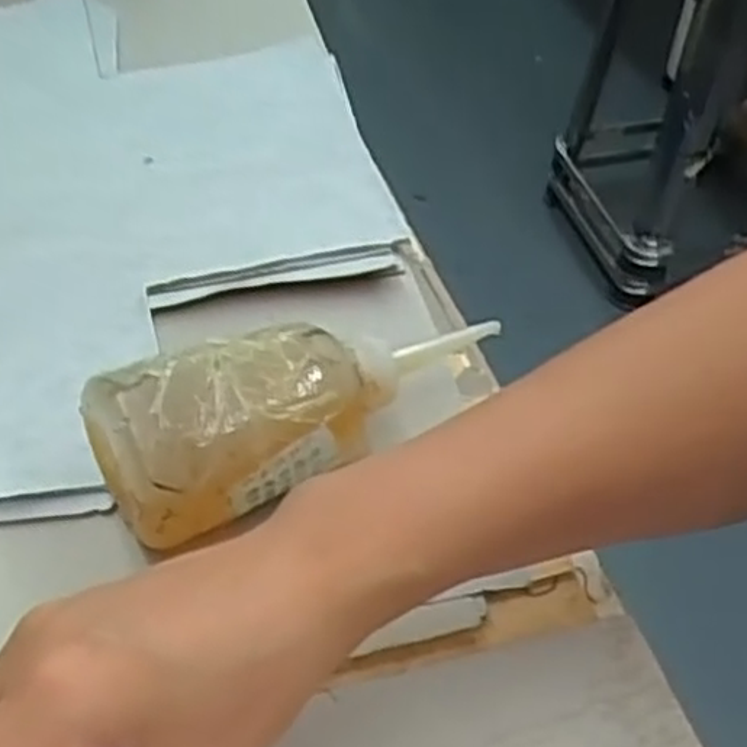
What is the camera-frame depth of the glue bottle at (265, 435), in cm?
36.1
